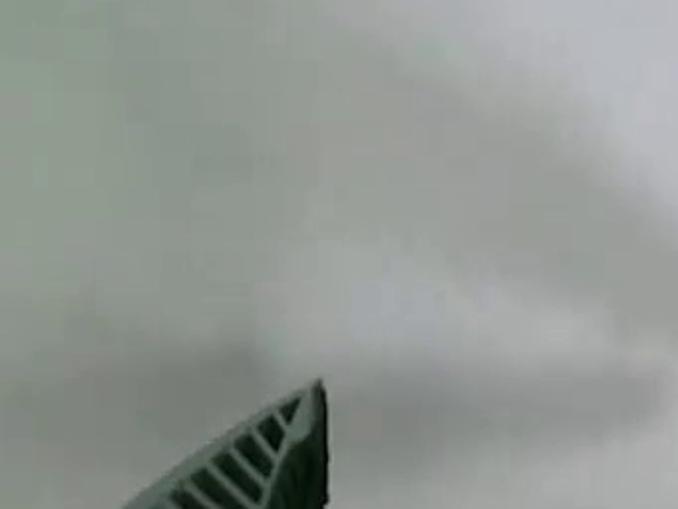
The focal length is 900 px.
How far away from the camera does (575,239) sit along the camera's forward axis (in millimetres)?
122

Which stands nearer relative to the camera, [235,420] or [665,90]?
[665,90]

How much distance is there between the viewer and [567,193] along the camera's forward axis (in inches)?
4.70

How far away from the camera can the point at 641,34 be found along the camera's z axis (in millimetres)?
110

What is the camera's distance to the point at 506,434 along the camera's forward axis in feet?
0.447

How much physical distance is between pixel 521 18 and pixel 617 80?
1.5cm

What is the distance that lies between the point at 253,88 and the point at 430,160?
25mm

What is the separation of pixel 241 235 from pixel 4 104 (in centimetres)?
3.4

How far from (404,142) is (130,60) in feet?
0.118

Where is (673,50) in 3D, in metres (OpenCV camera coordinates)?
(0.042, -0.026, 0.111)

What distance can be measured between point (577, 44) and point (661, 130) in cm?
1.6

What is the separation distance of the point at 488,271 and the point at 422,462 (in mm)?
34

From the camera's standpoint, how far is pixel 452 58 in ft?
0.367

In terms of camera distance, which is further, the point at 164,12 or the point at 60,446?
the point at 60,446

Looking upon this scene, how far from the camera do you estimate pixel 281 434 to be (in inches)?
4.41

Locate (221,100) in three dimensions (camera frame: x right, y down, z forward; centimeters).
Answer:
(-1.5, -2.0, 11.5)

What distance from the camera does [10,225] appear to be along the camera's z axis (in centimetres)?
12.3

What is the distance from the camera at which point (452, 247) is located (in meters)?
0.123

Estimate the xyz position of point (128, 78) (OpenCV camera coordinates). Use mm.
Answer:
(-26, -22, 114)

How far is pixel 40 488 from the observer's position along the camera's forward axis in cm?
14.2
